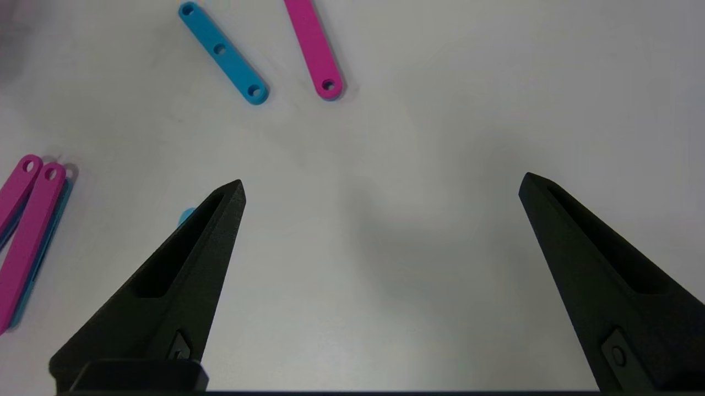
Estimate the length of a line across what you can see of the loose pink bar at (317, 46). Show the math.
Physical size ≈ 2.1 cm
Opposite edges: (302, 52), (329, 42)
Size in the image = √((329 − 302)² + (52 − 42)²) = 29 px
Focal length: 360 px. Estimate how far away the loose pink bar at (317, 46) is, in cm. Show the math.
Depth = focal length × physical size / size in the image = 360 × 2.1 / 29 = 26.1 cm
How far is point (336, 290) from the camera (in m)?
0.235
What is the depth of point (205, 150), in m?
0.271
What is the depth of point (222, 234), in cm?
10.6
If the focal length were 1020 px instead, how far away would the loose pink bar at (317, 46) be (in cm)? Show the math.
Depth = focal length × physical size / size in the image = 1020 × 2.1 / 29 = 73.9 cm
